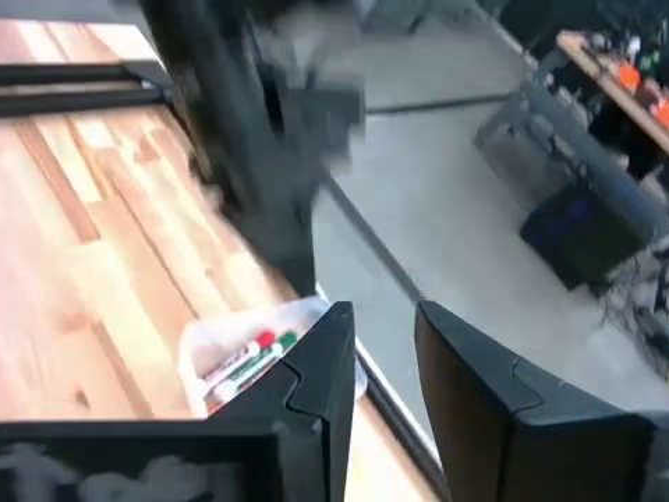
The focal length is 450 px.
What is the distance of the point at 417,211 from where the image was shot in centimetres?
241.2

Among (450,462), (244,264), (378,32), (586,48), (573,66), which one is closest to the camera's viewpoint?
(450,462)

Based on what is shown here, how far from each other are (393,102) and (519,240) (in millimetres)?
1170

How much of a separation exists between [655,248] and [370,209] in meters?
2.41

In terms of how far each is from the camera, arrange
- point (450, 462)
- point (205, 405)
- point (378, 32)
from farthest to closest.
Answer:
point (378, 32) → point (205, 405) → point (450, 462)

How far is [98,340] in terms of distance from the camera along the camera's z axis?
18.66 inches

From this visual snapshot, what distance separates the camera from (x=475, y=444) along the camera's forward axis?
2.89 inches

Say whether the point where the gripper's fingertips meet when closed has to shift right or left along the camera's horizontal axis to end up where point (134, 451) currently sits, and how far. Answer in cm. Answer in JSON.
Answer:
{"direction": "left", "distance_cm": 3.0}

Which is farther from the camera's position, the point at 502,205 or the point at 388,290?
the point at 502,205

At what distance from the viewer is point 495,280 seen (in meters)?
2.38

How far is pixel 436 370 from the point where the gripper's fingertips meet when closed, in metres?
0.02

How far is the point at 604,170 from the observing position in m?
2.61

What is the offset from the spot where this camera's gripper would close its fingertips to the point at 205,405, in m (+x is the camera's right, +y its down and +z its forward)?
(-0.148, 0.143, 0.370)

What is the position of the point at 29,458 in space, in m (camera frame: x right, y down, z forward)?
(-0.024, 0.016, 0.037)

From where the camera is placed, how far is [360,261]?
2027 millimetres

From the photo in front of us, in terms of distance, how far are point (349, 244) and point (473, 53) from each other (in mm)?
3032

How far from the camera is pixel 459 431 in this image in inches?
3.21

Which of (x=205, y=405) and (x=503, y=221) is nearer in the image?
(x=205, y=405)

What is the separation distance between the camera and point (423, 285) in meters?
2.10

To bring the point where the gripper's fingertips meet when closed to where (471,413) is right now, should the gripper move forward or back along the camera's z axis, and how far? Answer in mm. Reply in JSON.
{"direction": "back", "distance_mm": 34}

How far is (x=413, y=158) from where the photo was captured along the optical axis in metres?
2.68

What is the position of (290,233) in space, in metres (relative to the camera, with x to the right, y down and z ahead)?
(-0.026, -0.010, 0.272)

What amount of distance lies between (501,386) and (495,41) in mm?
5319

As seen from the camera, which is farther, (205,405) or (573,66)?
(573,66)

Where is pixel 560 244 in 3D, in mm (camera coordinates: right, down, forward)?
(1369, -38, 2685)

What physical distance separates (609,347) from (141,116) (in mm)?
2701

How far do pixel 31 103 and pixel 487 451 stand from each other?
0.69m
